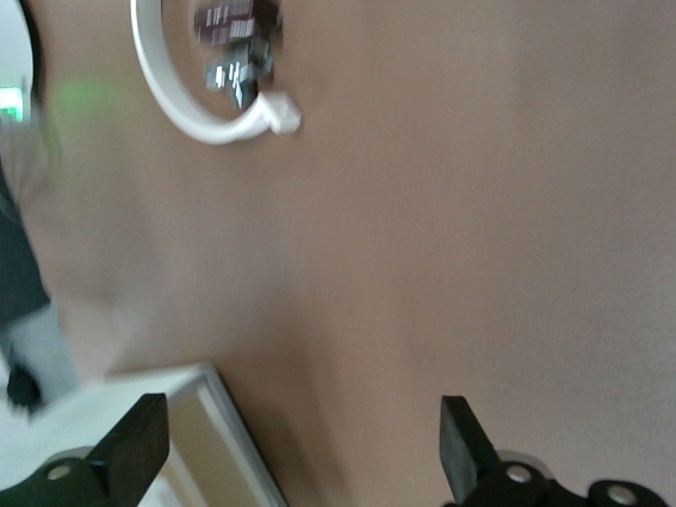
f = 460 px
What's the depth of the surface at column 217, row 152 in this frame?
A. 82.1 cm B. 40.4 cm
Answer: B.
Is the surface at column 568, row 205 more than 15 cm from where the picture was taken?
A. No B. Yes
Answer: B.
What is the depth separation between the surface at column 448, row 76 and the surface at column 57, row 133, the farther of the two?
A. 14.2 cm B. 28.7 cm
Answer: B.
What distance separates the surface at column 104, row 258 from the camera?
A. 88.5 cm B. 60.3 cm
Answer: B.
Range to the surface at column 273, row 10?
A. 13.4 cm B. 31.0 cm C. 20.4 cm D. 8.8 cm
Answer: B.
